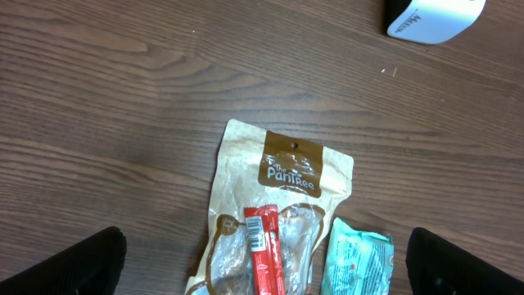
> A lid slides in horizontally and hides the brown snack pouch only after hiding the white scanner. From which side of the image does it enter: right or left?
right
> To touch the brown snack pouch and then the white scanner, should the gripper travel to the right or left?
right
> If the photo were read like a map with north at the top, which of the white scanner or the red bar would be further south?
the red bar
